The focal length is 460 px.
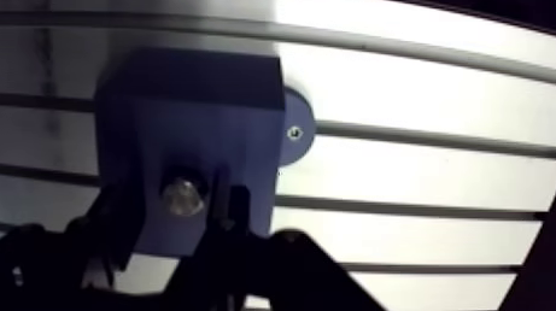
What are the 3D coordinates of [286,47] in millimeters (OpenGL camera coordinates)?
(4, 55, -230)

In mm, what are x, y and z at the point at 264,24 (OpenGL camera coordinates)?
(-7, 67, -230)

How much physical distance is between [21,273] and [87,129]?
0.468ft

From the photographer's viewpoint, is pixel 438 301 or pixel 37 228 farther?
pixel 438 301

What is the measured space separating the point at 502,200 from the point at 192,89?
0.706ft

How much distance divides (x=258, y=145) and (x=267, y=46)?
0.242 ft

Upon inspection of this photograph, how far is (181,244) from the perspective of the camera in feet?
0.645

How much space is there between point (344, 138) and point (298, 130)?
29 mm

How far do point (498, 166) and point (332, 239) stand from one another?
0.381ft

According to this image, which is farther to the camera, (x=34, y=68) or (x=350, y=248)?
(x=350, y=248)

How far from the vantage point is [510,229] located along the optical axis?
29.3 cm

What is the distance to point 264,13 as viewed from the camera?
0.222 m

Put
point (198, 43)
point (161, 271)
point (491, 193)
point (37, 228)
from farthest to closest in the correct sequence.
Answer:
point (161, 271)
point (491, 193)
point (198, 43)
point (37, 228)

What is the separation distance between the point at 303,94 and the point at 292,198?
6.9 cm

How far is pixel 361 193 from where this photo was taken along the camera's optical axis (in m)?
0.273

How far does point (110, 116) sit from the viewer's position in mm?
170

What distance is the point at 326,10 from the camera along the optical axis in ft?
0.727

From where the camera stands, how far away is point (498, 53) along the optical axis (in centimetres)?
23.3

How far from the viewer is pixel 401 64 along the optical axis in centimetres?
23.6

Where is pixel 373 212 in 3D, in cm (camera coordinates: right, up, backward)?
(5.9, -3.6, -28.3)

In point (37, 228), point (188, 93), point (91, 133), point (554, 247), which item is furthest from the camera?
point (554, 247)

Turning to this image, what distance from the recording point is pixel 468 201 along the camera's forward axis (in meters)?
0.279

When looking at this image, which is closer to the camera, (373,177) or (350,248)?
(373,177)
